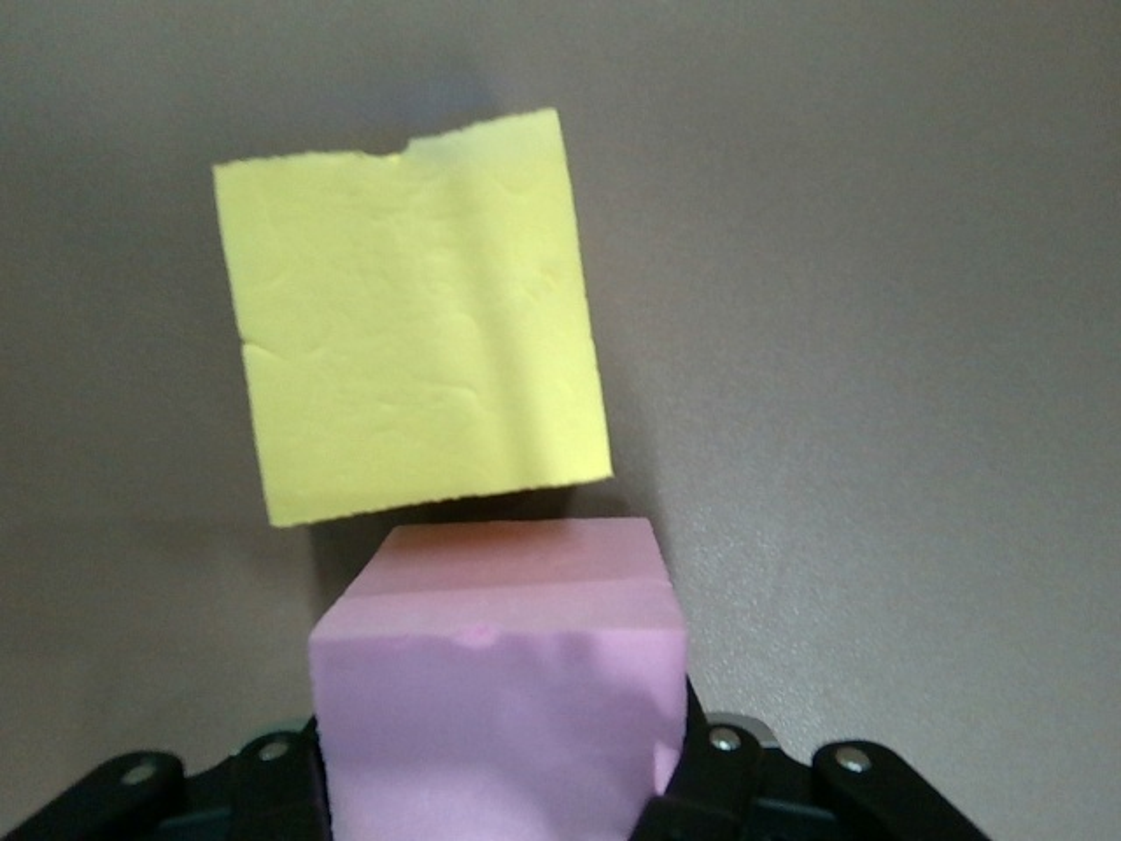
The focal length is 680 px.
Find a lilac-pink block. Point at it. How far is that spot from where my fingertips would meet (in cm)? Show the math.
Where the fingertips would meet: pixel (519, 670), depth: about 16.4 cm
Lilac-pink block: pixel (500, 661), depth: about 10.7 cm
Forward = object depth - fingertip depth = 10.7 - 16.4 = -5.7 cm
Right of the fingertips: about 0.1 cm
Down from the fingertips: about -2.2 cm
Total distance = sqrt(forward^2 + right^2 + down^2) = sqrt((-5.7)^2 + 0.1^2 + (-2.2)^2) = 6.1 cm
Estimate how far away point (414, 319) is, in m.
0.114
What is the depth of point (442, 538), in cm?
15.4
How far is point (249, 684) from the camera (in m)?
0.176
